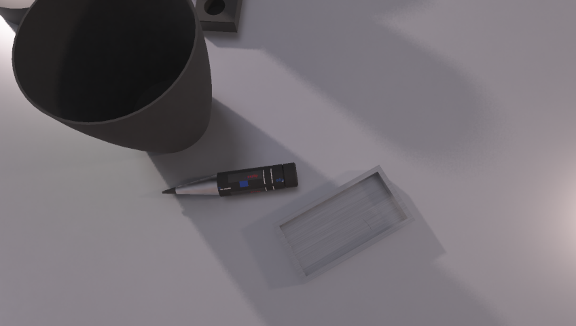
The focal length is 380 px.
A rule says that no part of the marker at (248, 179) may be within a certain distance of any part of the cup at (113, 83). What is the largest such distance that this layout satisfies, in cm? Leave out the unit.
2.4
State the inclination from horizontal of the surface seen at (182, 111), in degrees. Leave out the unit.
84
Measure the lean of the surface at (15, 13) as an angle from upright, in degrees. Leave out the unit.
0
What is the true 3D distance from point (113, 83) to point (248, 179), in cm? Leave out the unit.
11.6
